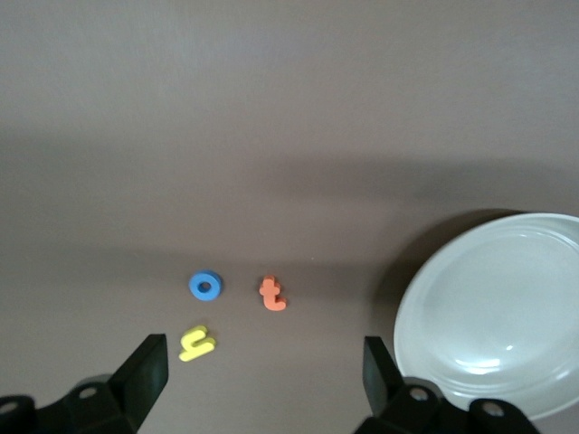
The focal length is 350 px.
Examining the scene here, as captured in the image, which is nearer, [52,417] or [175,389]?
[52,417]

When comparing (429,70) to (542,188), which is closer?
(429,70)

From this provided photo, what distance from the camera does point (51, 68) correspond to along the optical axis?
9.61 inches

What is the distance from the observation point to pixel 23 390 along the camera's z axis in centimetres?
32.7

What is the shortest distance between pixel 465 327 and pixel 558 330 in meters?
0.083

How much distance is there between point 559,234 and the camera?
0.900 ft

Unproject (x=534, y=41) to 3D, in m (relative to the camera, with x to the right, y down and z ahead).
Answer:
(0.167, -0.123, 0.240)

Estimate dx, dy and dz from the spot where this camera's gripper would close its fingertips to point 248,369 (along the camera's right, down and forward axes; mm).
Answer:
(-29, 79, 157)

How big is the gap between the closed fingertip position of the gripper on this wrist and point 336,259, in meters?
0.135

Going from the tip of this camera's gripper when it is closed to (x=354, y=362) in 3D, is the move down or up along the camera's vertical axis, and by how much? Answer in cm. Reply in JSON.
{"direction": "down", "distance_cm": 7.1}

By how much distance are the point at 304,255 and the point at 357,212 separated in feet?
0.181

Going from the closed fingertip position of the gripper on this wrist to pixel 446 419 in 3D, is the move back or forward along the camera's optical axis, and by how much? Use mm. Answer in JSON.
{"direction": "back", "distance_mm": 63}

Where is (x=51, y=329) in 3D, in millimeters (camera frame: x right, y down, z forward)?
(-214, 99, 308)

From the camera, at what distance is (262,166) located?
10.45 inches

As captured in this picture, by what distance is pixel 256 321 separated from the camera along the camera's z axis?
1.003 feet

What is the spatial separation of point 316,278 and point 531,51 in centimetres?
22.8

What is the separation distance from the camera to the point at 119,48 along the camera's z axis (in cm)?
24.0

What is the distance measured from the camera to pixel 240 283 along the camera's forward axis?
294mm

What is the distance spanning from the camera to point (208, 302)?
0.300 metres

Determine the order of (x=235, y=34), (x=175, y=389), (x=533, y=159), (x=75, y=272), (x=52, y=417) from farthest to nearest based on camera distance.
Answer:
(x=175, y=389) > (x=75, y=272) > (x=533, y=159) > (x=235, y=34) > (x=52, y=417)

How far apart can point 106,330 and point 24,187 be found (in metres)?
0.136

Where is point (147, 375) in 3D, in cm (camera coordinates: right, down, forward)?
(-5.4, 5.9, 12.9)

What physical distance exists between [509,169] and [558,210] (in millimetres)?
56

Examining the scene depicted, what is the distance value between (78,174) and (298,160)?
17.0 cm

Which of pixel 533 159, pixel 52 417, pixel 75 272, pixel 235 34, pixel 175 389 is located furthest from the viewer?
pixel 175 389

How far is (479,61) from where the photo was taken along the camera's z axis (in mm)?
243

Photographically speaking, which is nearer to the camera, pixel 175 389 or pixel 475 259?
pixel 475 259
